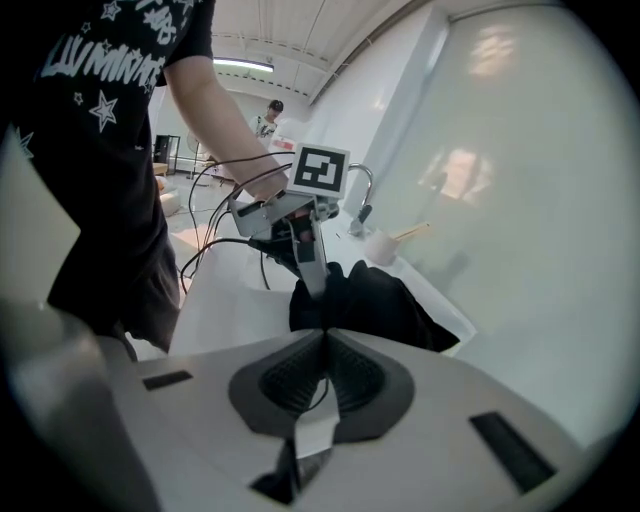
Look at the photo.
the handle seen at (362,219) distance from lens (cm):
50.6
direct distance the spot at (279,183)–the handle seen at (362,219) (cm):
38.3
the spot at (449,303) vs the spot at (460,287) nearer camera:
spot at (449,303)
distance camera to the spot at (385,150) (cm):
66.7
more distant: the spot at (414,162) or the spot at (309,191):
spot at (414,162)
